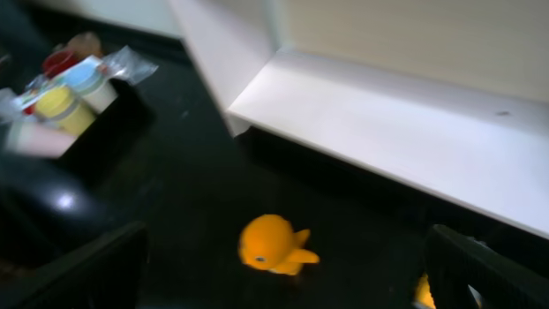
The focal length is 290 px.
<question>In terms of distance from the camera, by what margin does the spot at pixel (x=406, y=16) exceed the small orange toy @ (x=269, y=244) in centimeters? Leave out the unit.</question>
<answer>5.7</answer>
<question>Which has the larger distance to the camera, the spot at pixel (x=101, y=113) or the spot at pixel (x=483, y=14)?</question>
<answer>spot at pixel (x=101, y=113)</answer>
<question>Find the depth of the spot at pixel (x=485, y=203). (Unit: centimeters) Leave out the unit.</question>
<answer>34.5</answer>
<question>is the camera less than 50 cm away from the spot at pixel (x=36, y=23)
(Y/N)</question>
<answer>N.</answer>
<question>Length of the straight line joining the small orange toy @ (x=269, y=244) and the spot at pixel (x=438, y=63) in centimeters? Leave out the unit.</question>
<answer>36.6</answer>
<question>Quick sanity check: the spot at pixel (x=438, y=63) more than 100 cm out from the camera? (Y/N)</question>
<answer>N.</answer>
<question>Is the spot at pixel (x=383, y=76) at less than 69 cm from the camera? (Y/N)</question>
<answer>Y.</answer>
